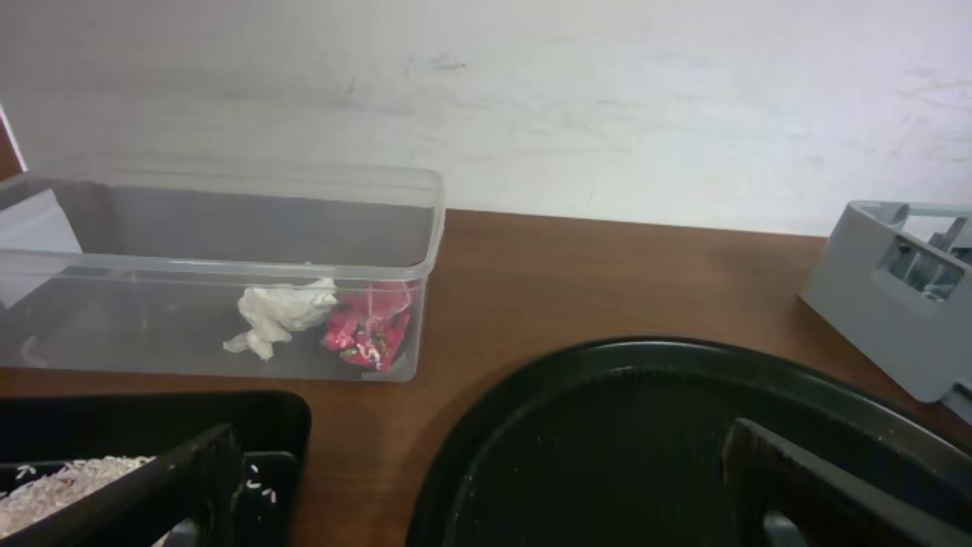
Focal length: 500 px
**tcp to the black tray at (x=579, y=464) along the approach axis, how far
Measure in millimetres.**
about 147 mm

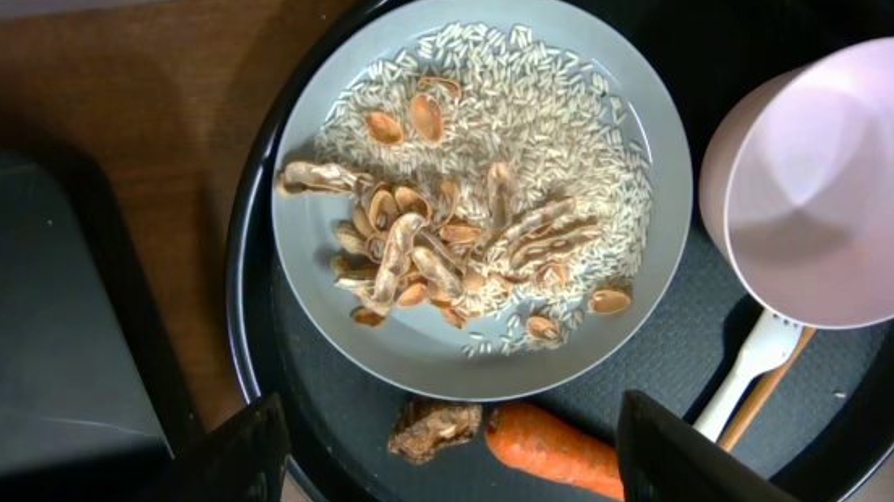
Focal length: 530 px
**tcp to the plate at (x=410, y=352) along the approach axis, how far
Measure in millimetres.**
about 140 mm

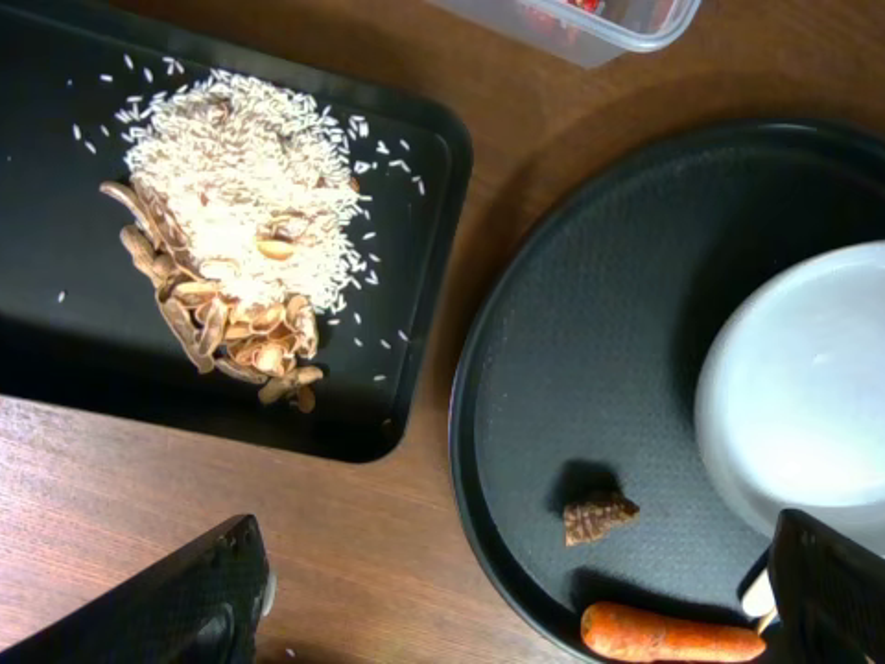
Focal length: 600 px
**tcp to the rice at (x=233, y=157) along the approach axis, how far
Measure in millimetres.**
about 237 mm

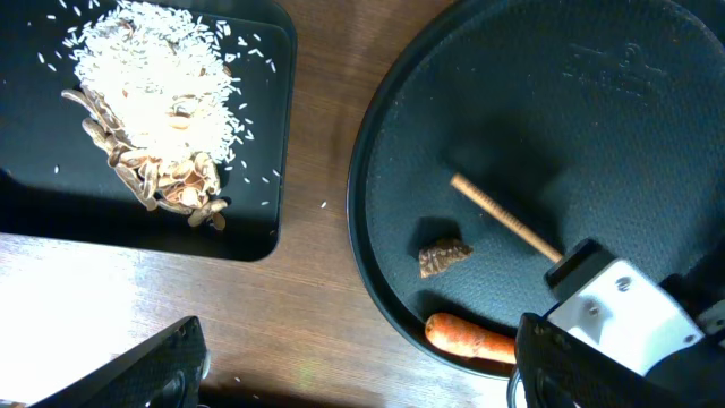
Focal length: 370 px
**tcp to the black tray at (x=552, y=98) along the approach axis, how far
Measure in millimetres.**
about 232 mm

